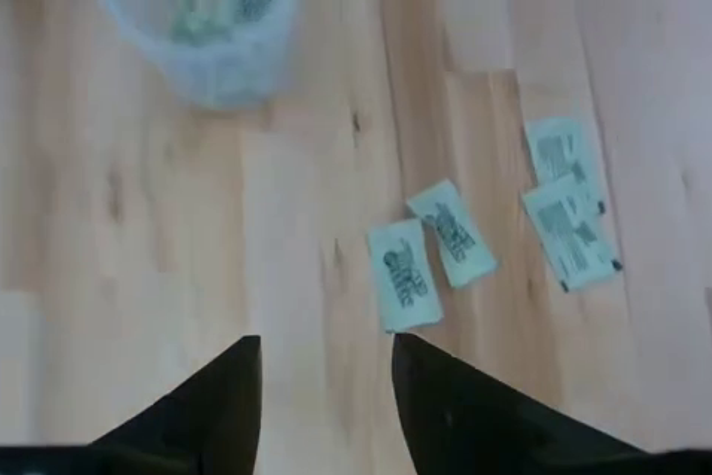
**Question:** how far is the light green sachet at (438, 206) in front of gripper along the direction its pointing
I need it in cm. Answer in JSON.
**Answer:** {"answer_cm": 18.5}

